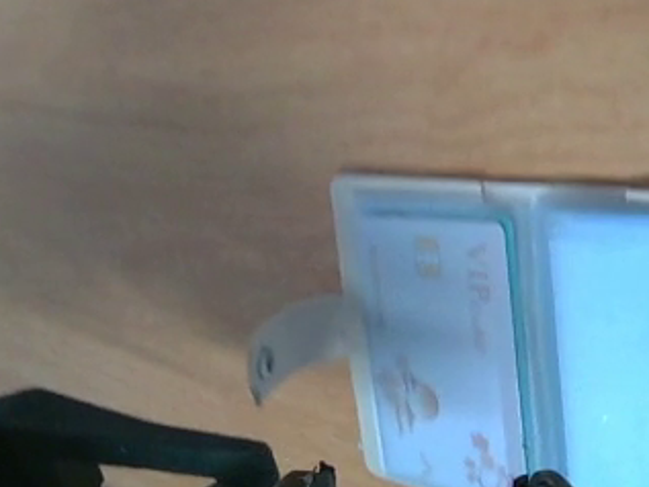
Tell me if the spot at pixel (127, 254) is farther away than the spot at pixel (195, 68).
A. No B. Yes
B. Yes
Tell me if the spot at pixel (533, 336) is farther away than the spot at pixel (84, 23).
A. Yes B. No
B. No
Tell me if the spot at pixel (615, 234) is farther away than the spot at pixel (408, 37).
A. No B. Yes
A. No
I'd like the distance from the camera to the spot at pixel (553, 252).
A. 20 cm B. 70 cm C. 130 cm D. 37 cm
A. 20 cm
how far away is the spot at pixel (533, 336) from the spot at pixel (615, 234)
A. 5 cm B. 4 cm
B. 4 cm
